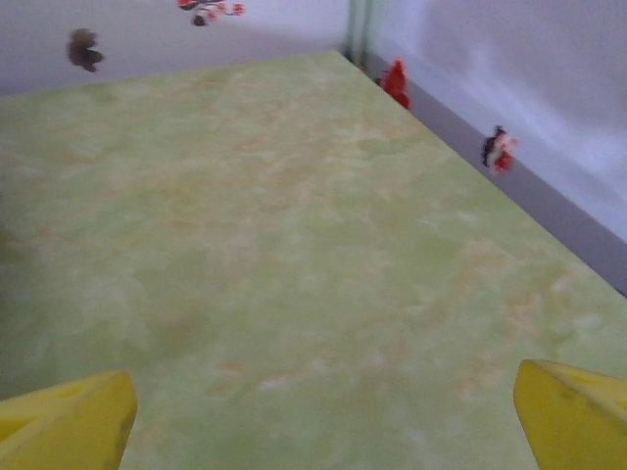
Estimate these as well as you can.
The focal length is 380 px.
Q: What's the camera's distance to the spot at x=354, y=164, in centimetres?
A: about 30.7 centimetres
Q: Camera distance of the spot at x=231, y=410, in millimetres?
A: about 172 millimetres
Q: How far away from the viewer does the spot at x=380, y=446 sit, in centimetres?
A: about 16.5 centimetres
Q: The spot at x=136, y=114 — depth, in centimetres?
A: about 34.7 centimetres
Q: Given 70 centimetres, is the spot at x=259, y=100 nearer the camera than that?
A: yes
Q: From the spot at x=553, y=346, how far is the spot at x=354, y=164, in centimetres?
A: about 18.4 centimetres
